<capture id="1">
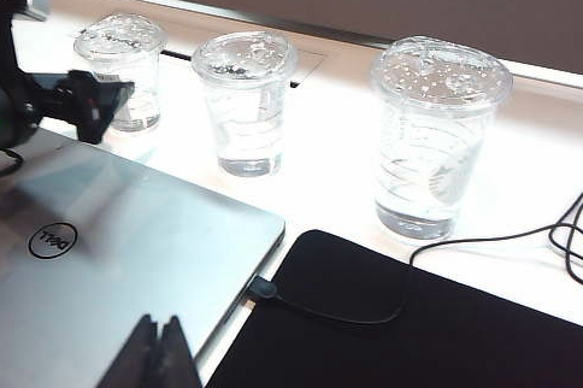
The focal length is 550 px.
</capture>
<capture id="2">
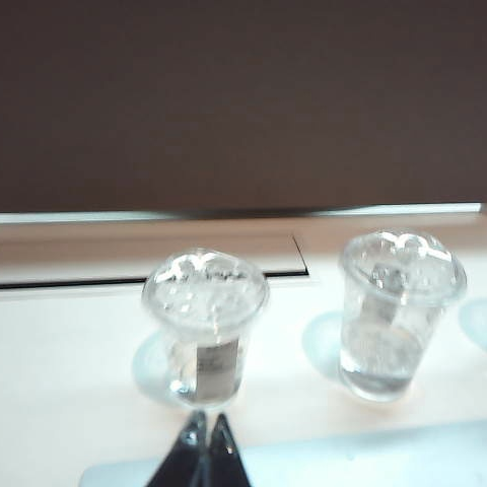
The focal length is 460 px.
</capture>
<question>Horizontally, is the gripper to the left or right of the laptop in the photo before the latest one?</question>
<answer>right</answer>
